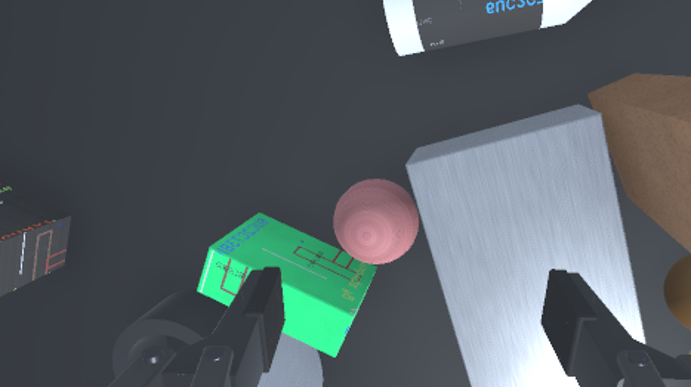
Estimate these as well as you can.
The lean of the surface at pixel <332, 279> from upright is 0°.
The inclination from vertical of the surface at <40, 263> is 0°.
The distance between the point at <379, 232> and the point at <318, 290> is 5.5 centimeters.
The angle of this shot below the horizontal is 68°.
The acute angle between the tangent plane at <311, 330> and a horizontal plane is 0°.
